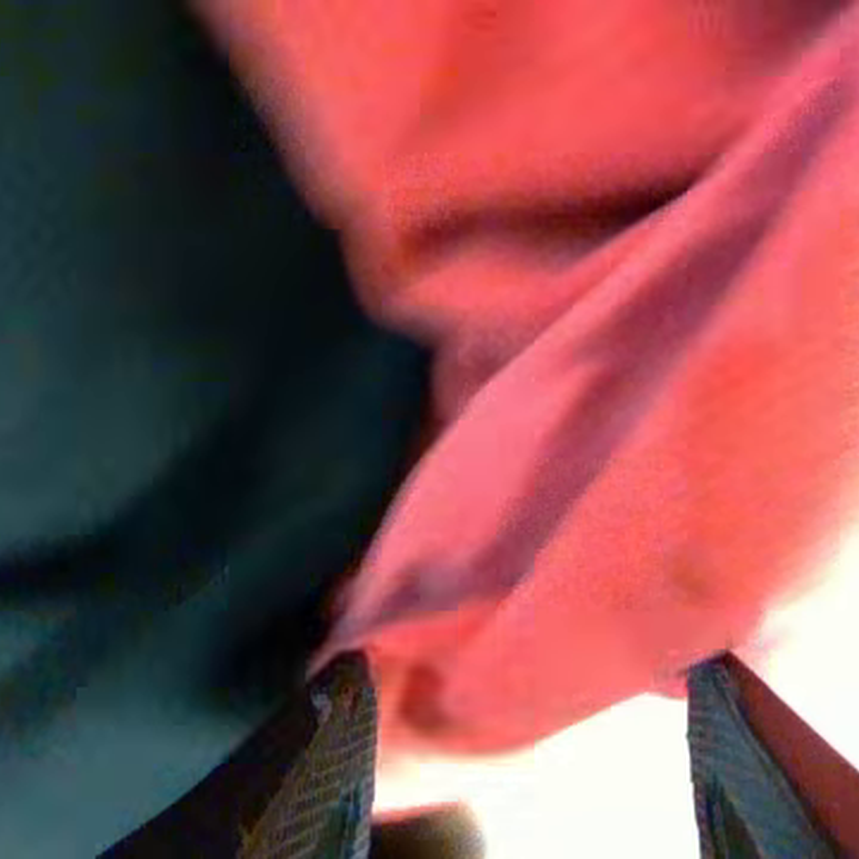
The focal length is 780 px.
Q: Compute the distance from the fingertips to the dark cloth at 96,397.
A: 2.7 inches
